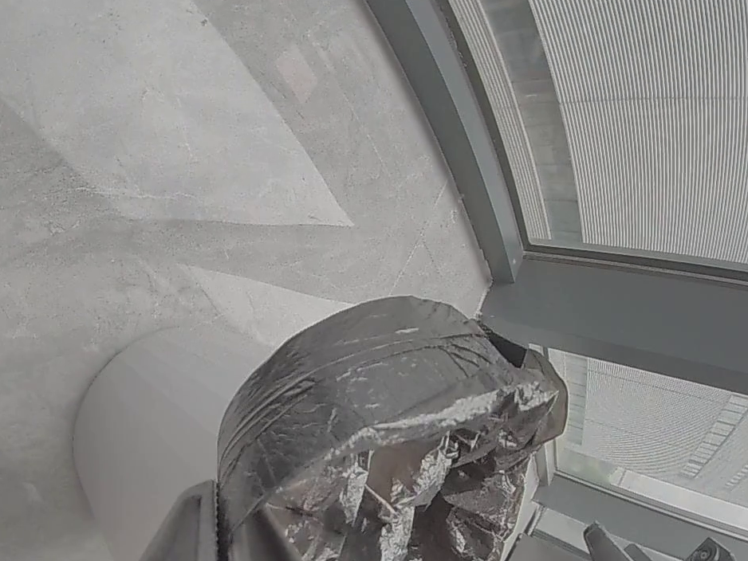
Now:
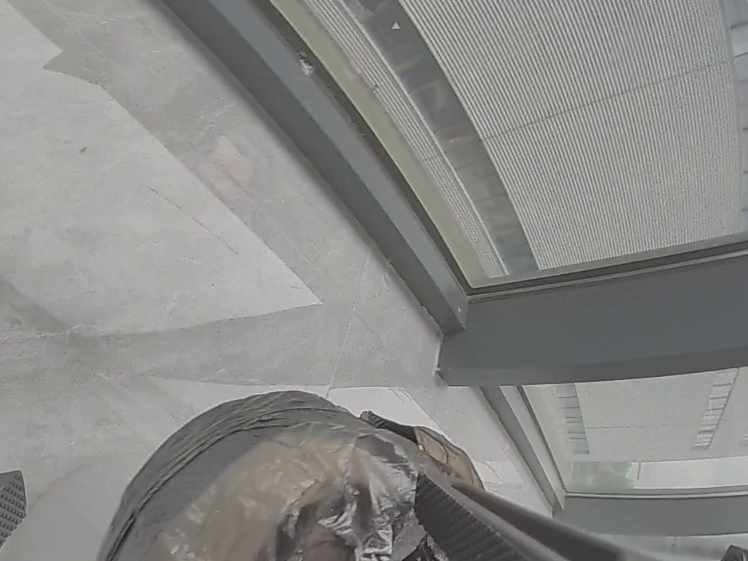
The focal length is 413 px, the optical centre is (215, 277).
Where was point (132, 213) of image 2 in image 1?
[242, 94]
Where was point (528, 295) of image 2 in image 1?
[580, 265]
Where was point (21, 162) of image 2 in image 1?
[144, 23]
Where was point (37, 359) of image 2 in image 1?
[136, 219]
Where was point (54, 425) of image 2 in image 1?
[142, 285]
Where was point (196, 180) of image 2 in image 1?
[304, 73]
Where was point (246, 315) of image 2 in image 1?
[327, 215]
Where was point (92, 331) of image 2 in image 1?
[190, 200]
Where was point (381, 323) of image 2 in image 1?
[441, 254]
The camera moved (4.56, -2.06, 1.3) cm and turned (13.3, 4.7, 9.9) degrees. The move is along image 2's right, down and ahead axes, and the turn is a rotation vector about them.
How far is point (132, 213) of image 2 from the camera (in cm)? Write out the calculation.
In image 1: (242, 94)
Lens distortion: too large to triangulate
Depth ≈ 35.3 cm
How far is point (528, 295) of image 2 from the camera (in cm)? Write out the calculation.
In image 1: (580, 265)
Lens distortion: too large to triangulate
Depth ≈ 59.8 cm
